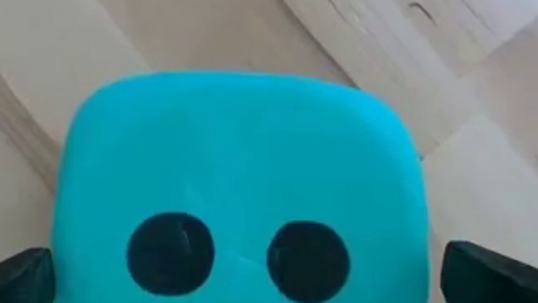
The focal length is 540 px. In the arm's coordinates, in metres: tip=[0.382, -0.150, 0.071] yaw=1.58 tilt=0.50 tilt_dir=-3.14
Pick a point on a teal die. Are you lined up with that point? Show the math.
Teal die: pixel (240, 235)
Spot straight below the gripper: (261, 275)
Error right in the image ≈ -0.005 m
Error up in the image ≈ 0.008 m
Image right, in the arm's axes = (cos(yaw), sin(yaw)) = (cos(1.58), sin(1.58)) = (-0.009, 1.000)
Image up, in the arm's axes = (-sin(yaw), cos(yaw)) = (-1.000, -0.009)
Move = error right × image right + error up × image up = -0.005 × (-0.009, 1.000) + 0.008 × (-1.000, -0.009) = (-0.008, -0.005) m
Target = tip + move = (0.382, -0.150) + (-0.008, -0.005) = (0.374, -0.155) m
Length of the move = √((-0.008)² + (-0.005)²) = 0.009 m
Lined up (within 0.02 m)? 0.009 < 0.02, so yes
